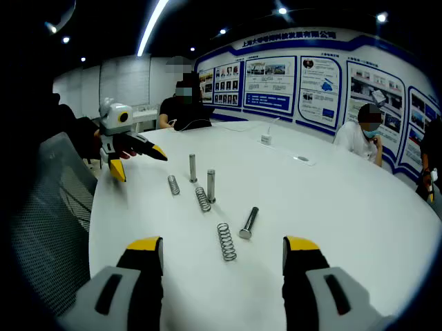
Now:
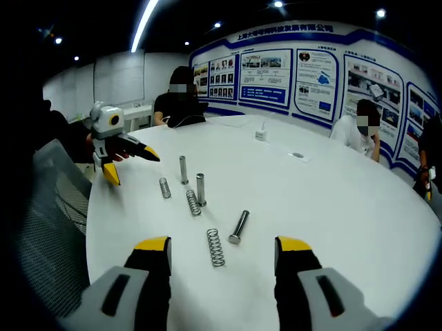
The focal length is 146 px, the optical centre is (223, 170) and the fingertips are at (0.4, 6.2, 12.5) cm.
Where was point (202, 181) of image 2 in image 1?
[213, 178]
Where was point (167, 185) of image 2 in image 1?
[176, 182]
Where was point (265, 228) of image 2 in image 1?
[274, 225]
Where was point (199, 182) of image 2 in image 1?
[210, 178]
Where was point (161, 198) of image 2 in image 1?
[170, 194]
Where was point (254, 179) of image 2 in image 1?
[261, 179]
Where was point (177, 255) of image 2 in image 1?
[181, 251]
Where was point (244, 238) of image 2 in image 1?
[255, 233]
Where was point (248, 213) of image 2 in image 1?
[257, 209]
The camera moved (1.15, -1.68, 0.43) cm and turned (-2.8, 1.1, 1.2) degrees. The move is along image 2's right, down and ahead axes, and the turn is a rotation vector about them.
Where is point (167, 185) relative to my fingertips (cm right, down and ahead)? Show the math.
In image 1: (176, 182)
Lens distortion: small
Without the rotation = (176, 182) rotated by (2.8, -1.1, -1.2) degrees = (173, 176)
Disparity in y = 176 - 185 = -9 px, too small to triangulate
Estimated depth: about 27.5 cm
Right of the camera: about -11.1 cm
Down from the camera: about 2.9 cm
From the fingertips = (right, down, depth) - fingertips = (-11.1, 2.9, 27.5) - (0.4, 6.2, 12.5) = (-11.5, -3.3, 15.0) cm
Would closing now pinch that exact spot? no
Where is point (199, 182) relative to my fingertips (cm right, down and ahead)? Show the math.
In image 1: (210, 178)
Lens distortion: small
Without the rotation = (210, 178) rotated by (2.8, -1.1, -1.2) degrees = (207, 171)
Disparity in y = 171 - 182 = -11 px
Pixels from centre = 171 - 170 = 1 px
Depth = (focal length * move down - pixels from centre * move ahead) / disparity = (146 * (-1.68) - 1 * 0.43) / (-11) = (-245.28 - 0.43) / (-11) = -245.71 / (-11) = 22.3 cm
Right of the camera = (x - centre x) * depth / focal length = (199 - 223) * 22.3 / 146 = -3.7 cm
Down from the camera = (y - centre y) * depth / focal length = (182 - 170) * 22.3 / 146 = 1.8 cm
From the fingertips = (right, down, depth) - fingertips = (-3.7, 1.8, 22.3) - (0.4, 6.2, 12.5) = (-4.1, -4.4, 9.8) cm
Would closing now pinch that exact spot? no
